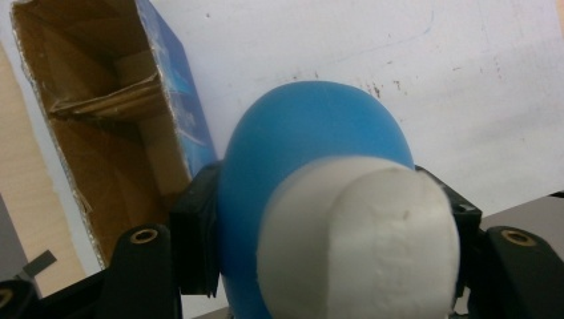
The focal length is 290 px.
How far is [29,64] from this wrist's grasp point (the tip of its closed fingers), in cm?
27.2

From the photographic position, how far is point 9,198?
16.42 inches

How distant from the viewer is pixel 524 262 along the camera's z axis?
61mm

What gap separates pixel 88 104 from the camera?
0.862 feet

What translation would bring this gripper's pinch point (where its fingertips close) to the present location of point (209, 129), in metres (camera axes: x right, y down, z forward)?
(-0.114, -0.051, 0.300)

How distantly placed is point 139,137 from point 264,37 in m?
0.224

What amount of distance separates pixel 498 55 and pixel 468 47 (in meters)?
0.050

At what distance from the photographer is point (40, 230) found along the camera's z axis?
0.422 m

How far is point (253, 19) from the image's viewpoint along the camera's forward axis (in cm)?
41.1

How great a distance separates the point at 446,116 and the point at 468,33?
0.130 meters

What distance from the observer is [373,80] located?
1.410 ft

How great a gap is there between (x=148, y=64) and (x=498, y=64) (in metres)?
0.522

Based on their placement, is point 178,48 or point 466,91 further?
point 466,91

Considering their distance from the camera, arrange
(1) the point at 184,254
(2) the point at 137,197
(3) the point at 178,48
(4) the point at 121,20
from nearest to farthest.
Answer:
(1) the point at 184,254, (4) the point at 121,20, (2) the point at 137,197, (3) the point at 178,48

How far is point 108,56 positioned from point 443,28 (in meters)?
0.480

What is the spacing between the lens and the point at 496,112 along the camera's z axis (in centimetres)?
44.8

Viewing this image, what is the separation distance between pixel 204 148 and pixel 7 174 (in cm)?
31.6

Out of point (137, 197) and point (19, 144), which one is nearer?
point (137, 197)

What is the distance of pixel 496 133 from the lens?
0.450 meters

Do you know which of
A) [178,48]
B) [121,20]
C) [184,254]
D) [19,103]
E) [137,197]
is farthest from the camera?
[19,103]

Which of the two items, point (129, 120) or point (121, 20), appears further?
point (129, 120)

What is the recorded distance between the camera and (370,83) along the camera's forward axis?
0.430m

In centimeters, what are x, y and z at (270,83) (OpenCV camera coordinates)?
(-1.7, -11.1, 41.8)

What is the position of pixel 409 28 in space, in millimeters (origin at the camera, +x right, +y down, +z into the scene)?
(190, -197, 430)

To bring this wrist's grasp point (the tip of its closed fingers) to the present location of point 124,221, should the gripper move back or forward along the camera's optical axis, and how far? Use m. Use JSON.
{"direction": "forward", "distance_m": 0.189}

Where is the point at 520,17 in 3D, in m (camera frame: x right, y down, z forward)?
(0.367, -0.219, 0.442)

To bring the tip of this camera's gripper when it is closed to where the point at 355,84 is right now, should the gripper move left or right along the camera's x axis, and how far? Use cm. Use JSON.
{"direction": "right", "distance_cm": 9.9}
